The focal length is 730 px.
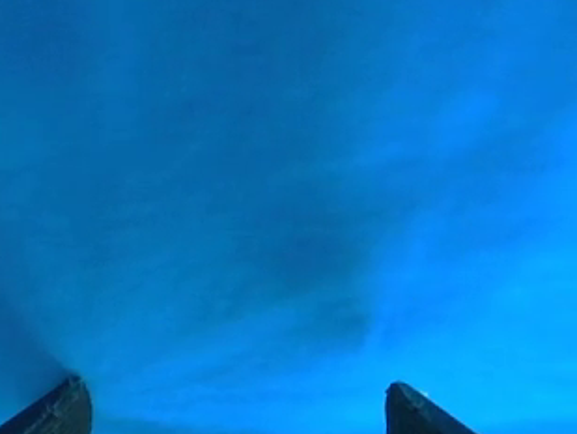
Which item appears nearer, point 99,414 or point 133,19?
point 133,19

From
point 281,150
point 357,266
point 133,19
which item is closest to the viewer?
point 133,19

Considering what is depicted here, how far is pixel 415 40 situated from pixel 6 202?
0.221 feet

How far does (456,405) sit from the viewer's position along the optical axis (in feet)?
0.589

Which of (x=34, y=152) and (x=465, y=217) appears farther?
(x=465, y=217)

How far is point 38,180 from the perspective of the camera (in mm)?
112

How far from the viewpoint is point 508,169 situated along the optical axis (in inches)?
5.30

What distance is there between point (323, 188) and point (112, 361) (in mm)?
54

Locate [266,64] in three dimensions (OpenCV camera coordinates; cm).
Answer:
(-0.3, -2.2, 11.0)

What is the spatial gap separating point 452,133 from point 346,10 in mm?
31

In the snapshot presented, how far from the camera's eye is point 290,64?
0.111 meters

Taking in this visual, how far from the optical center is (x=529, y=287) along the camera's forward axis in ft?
0.519

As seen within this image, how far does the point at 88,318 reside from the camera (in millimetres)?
132

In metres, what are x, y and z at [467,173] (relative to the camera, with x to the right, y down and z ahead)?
(0.031, -0.007, 0.133)

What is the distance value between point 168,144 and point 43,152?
0.019 m

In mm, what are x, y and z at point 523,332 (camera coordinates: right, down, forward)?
(54, 26, 169)

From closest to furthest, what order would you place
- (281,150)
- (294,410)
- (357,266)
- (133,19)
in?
(133,19) → (281,150) → (357,266) → (294,410)

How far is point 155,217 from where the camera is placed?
0.401 feet

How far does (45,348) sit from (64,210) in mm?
32

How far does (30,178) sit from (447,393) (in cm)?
11.2

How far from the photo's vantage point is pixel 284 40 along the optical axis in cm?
10.8

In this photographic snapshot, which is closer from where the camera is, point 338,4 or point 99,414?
point 338,4

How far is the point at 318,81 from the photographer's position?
0.375 feet
